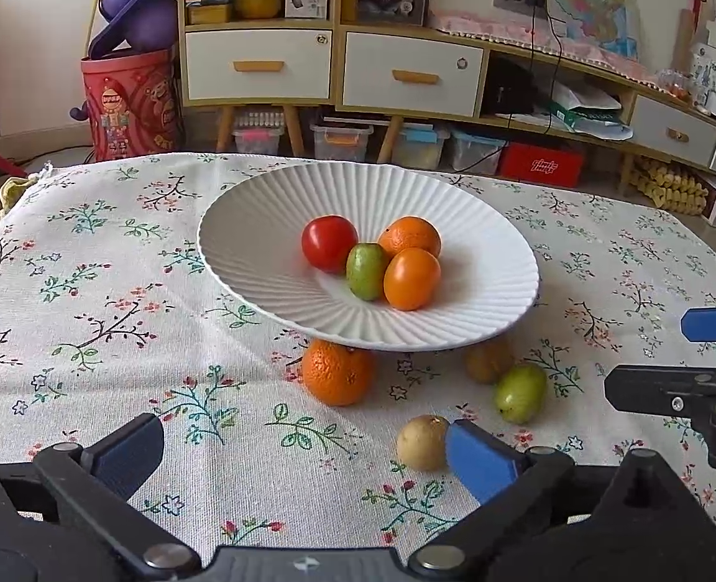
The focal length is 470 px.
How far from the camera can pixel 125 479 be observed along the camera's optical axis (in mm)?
103

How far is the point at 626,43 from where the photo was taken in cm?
125.6

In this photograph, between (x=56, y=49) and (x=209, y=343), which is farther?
(x=56, y=49)

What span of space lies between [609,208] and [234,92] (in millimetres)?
921

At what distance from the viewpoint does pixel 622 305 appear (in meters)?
0.336

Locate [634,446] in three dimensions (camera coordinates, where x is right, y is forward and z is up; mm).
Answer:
(159, 218, -84)

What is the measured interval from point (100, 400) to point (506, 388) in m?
0.205

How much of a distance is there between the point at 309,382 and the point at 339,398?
16mm

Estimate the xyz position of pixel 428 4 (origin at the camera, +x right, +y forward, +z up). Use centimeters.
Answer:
(23.4, 119.9, 86.2)

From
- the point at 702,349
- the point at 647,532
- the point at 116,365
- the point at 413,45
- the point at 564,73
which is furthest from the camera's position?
the point at 564,73

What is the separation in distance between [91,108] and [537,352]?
1.230 m

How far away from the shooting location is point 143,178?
377 mm

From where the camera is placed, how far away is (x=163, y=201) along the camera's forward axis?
36.5 cm

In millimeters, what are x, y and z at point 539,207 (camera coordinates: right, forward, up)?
(194, 462, 89)

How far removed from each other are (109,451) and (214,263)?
151 mm

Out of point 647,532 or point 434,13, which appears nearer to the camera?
point 647,532

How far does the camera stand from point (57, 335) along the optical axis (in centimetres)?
22.9

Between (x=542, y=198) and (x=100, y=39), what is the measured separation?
1077mm

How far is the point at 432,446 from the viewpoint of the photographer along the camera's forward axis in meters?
0.191

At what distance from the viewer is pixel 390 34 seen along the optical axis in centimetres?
102.0

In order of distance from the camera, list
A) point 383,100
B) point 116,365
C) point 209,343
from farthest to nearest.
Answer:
point 383,100
point 209,343
point 116,365

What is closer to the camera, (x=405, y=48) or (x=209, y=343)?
(x=209, y=343)

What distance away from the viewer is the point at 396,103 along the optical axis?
114.1cm
